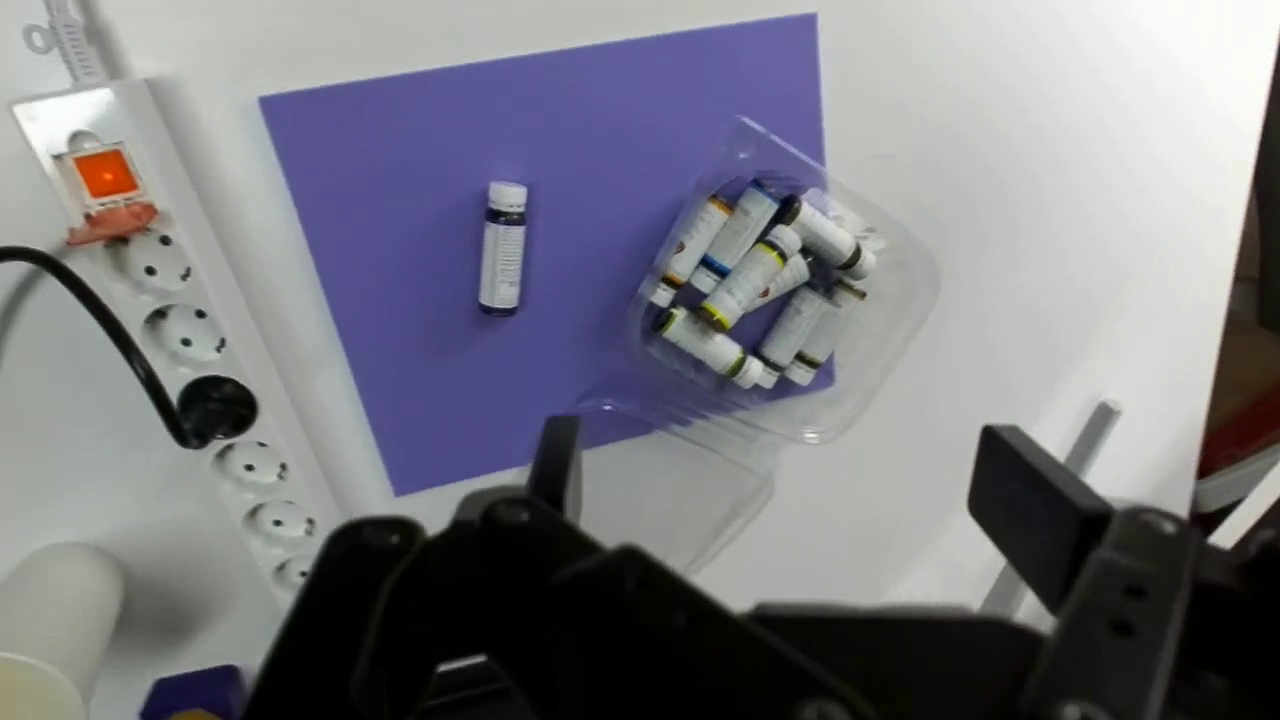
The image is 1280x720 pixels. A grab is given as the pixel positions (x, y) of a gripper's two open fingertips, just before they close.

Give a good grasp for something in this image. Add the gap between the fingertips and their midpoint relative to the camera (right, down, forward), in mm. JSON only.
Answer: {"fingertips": [[465, 243], [537, 249]], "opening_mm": 43, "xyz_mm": [-86, -71, 446]}

